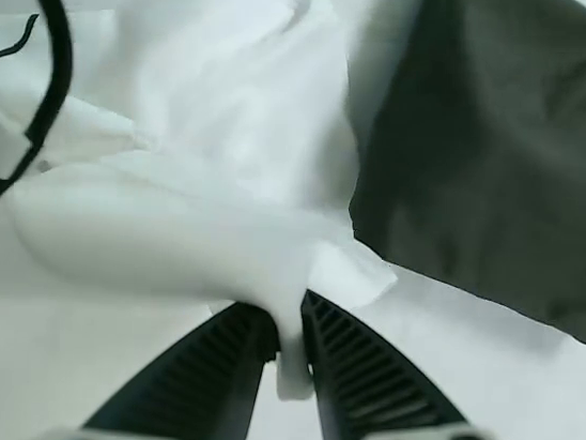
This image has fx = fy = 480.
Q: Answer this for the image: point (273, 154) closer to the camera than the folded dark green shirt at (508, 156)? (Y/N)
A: N
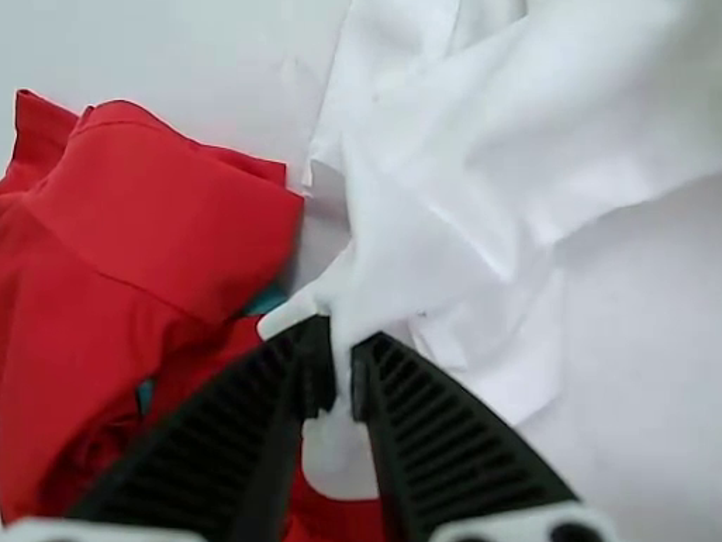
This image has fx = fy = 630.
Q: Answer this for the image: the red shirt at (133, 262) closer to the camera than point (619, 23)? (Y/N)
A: N
